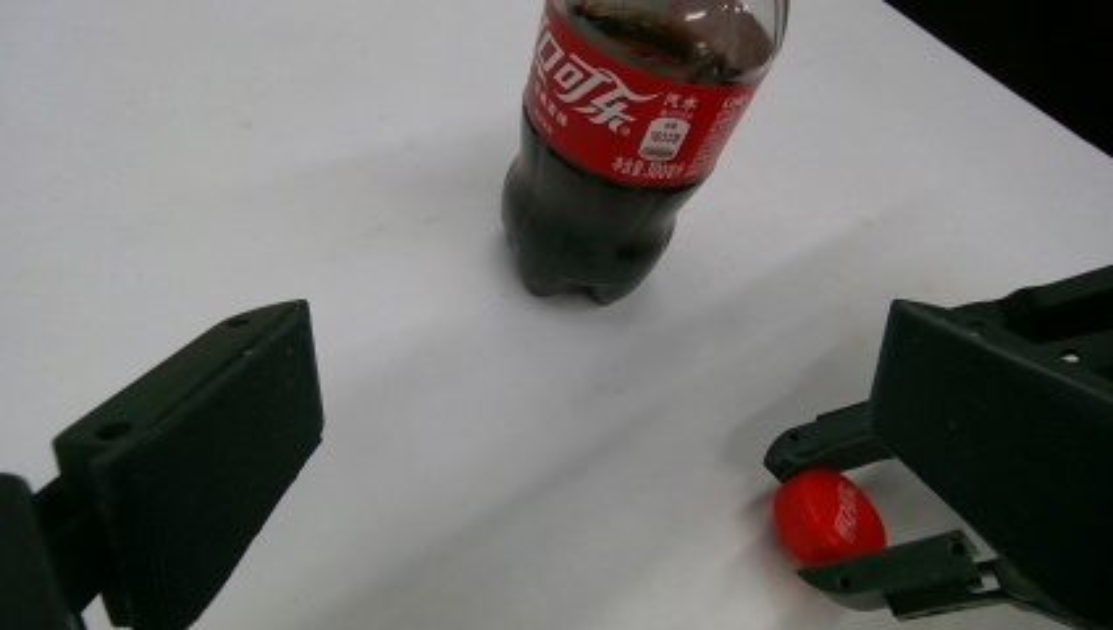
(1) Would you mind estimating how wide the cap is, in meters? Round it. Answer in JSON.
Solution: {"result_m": 0.03}
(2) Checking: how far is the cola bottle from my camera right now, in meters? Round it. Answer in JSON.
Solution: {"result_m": 0.15}
